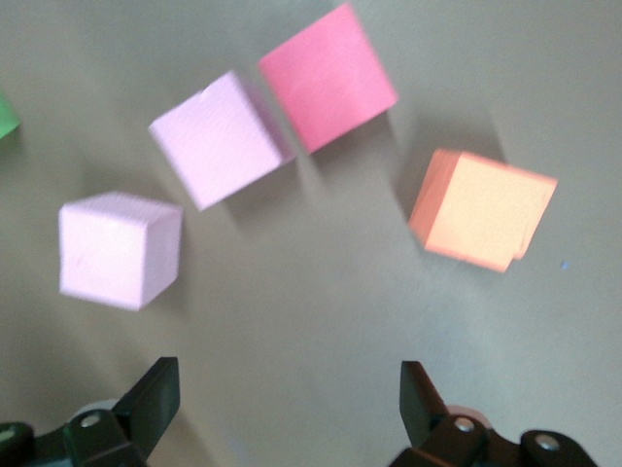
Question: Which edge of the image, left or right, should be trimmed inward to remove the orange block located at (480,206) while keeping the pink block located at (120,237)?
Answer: Right

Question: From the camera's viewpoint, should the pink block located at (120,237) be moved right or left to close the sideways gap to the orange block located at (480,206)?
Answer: Right

